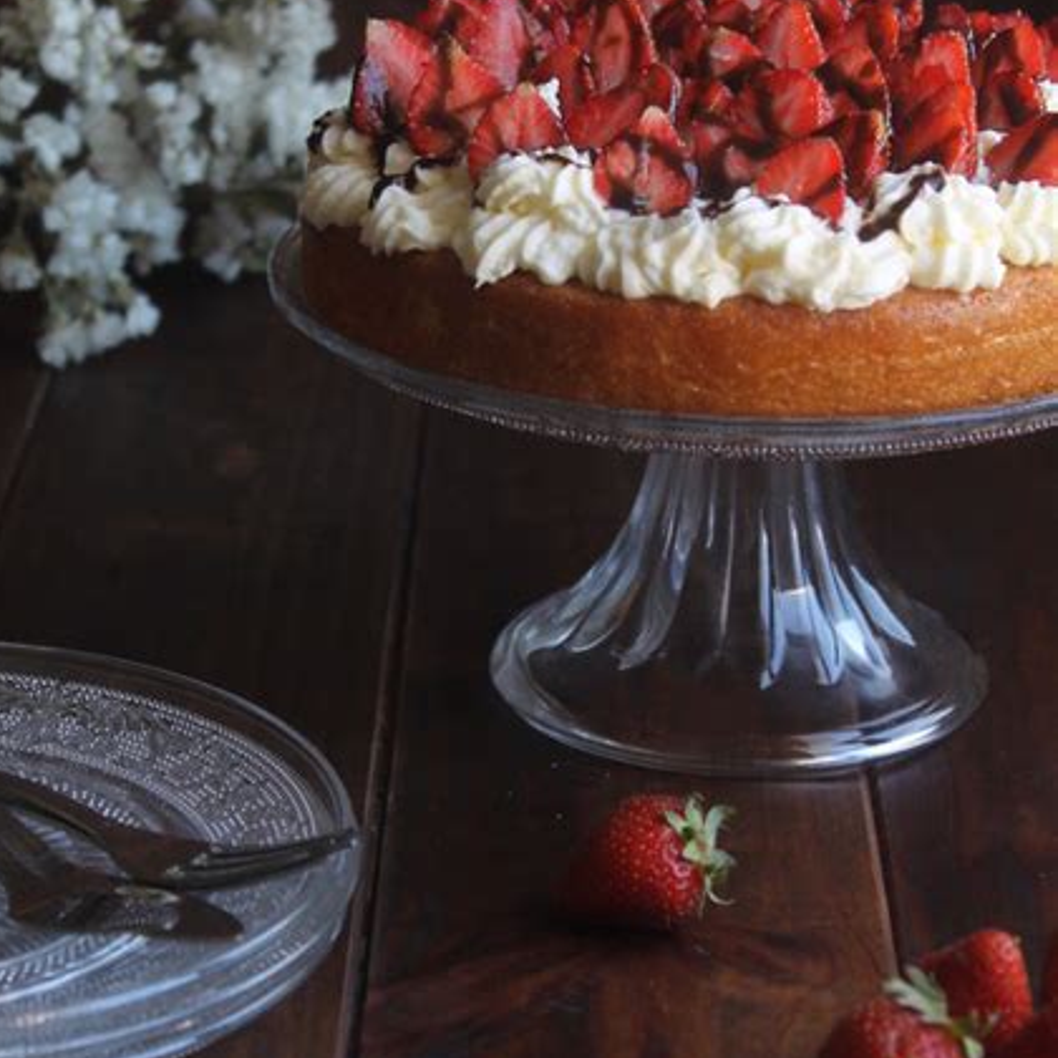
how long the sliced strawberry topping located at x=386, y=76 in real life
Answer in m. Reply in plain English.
Somewhere around 0.03 meters.
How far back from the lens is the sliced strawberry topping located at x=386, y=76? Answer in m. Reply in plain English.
About 1.19 meters from the camera.
